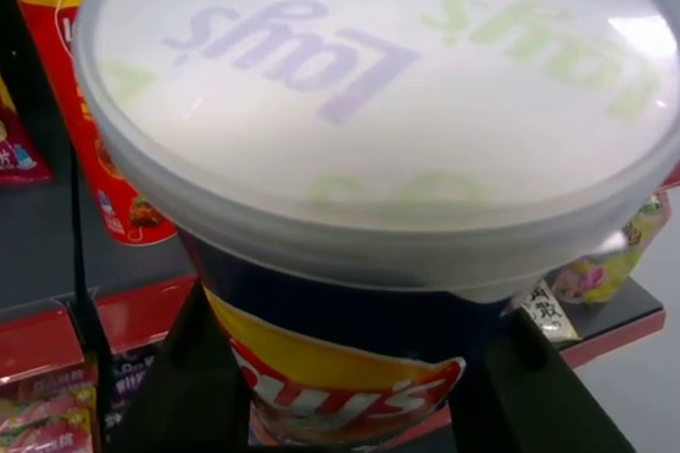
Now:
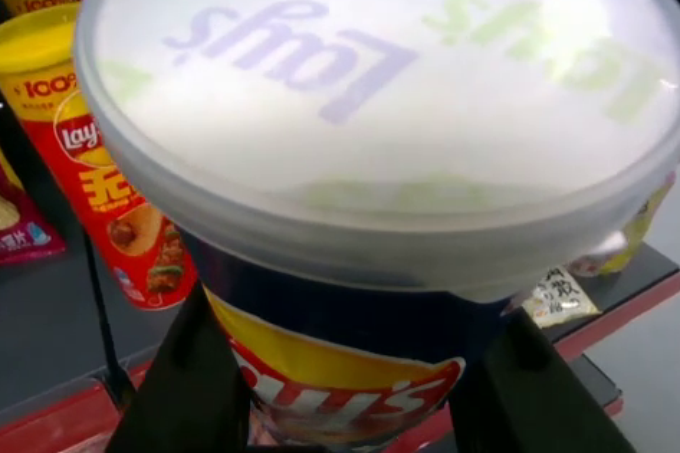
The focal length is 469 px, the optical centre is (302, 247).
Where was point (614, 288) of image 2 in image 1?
[596, 317]
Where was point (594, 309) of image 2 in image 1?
[574, 335]
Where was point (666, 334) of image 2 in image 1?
[638, 377]
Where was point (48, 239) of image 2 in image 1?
[33, 164]
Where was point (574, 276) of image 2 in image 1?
[558, 300]
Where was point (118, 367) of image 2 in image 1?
[86, 295]
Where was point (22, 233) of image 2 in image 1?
[7, 153]
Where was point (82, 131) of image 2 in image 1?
hidden
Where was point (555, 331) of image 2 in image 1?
hidden
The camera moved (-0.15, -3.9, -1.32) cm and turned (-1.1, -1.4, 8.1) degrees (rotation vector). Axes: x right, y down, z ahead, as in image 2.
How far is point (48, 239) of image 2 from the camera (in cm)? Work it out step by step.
Match in image 1: (33, 164)
Lens distortion: small
Corrected for the turn = (33, 164) rotated by (1.1, 1.4, -8.1) degrees = (38, 193)
Disparity in y = 193 − 239 = -46 px
Pixels from centre = 193 − 247 = -54 px
Depth = (focal length × move down − pixels from centre × move ahead) ÷ disparity = (469 × (-3.9) − (-54) × (-1.32)) ÷ (-46) = (-1829.1 − 71.28) ÷ (-46) = -1900.38 ÷ (-46) = 41.3 cm
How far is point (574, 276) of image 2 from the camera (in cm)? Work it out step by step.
Match in image 1: (558, 300)
Lens distortion: small
Corrected for the turn = (558, 300) rotated by (1.1, 1.4, -8.1) degrees = (577, 254)
Disparity in y = 254 − 276 = -22 px
Pixels from centre = 254 − 247 = 7 px
Depth = (focal length × move down − pixels from centre × move ahead) ÷ disparity = (469 × (-3.9) − 7 × (-1.32)) ÷ (-22) = (-1829.1 − (-9.24)) ÷ (-22) = -1819.86 ÷ (-22) = 82.7 cm
